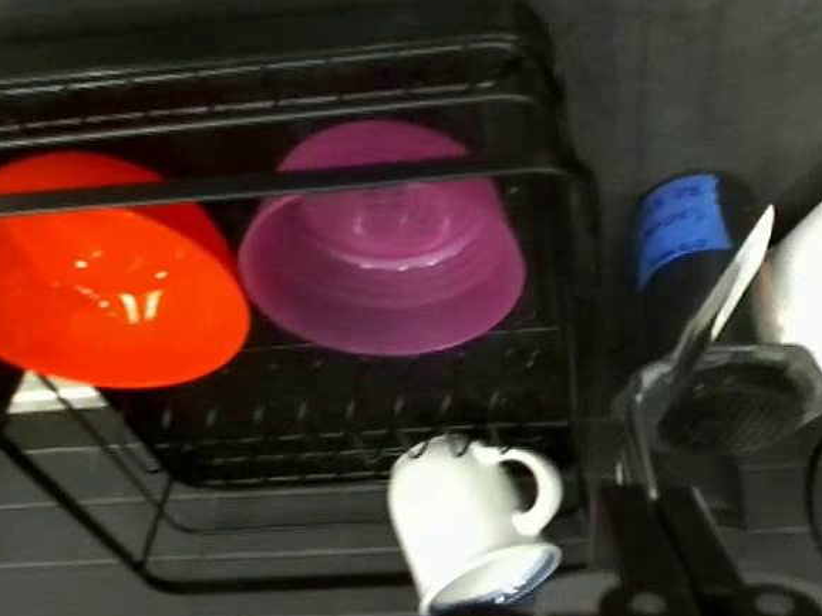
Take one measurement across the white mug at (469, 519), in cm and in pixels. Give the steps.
Actual span: about 10.1 cm
Opposite edges: (396, 532), (560, 504)
Span in the image = sqrt((560 - 396)^2 + (532 - 504)^2) = 166 px
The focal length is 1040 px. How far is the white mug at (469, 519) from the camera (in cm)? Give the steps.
Depth = focal length * actual span / span in the image = 1040 * 10.1 / 166 = 63.3 cm
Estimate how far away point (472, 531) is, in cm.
60.9
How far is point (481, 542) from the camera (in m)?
0.605
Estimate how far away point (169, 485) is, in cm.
71.9
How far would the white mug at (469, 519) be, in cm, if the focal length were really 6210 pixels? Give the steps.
Depth = focal length * actual span / span in the image = 6210 * 10.1 / 166 = 377.8 cm
